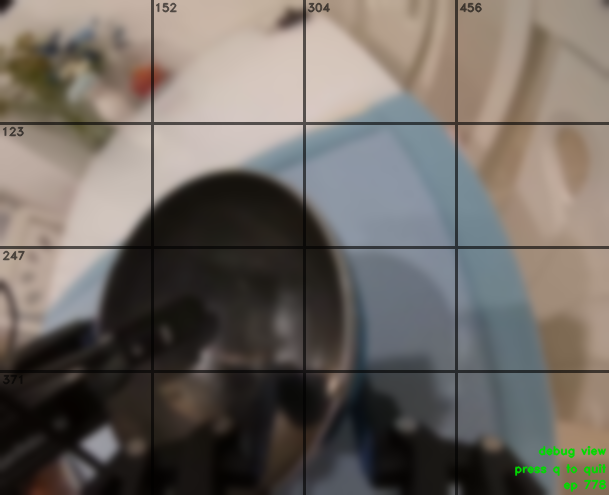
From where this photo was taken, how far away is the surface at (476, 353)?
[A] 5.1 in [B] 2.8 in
A
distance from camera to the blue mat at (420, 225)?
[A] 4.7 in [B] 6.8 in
B
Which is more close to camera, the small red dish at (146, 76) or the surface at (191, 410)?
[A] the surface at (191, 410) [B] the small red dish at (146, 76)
A
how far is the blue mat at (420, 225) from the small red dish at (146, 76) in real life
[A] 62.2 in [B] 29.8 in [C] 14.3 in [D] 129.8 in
B
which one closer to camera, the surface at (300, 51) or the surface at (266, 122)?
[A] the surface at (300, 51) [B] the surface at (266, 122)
B
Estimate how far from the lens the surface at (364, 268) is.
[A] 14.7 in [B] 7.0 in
B
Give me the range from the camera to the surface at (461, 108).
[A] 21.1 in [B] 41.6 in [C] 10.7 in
C
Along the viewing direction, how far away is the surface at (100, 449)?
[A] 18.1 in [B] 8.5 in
B
